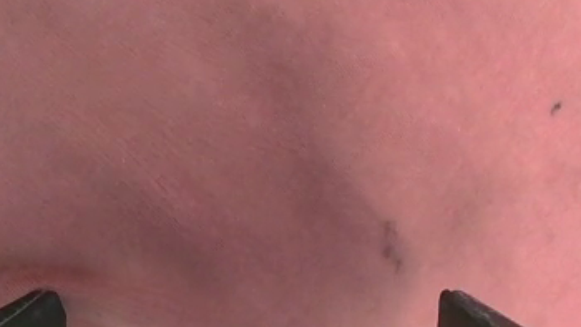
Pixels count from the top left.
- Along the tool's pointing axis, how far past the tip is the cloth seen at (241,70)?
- about 1.4 inches
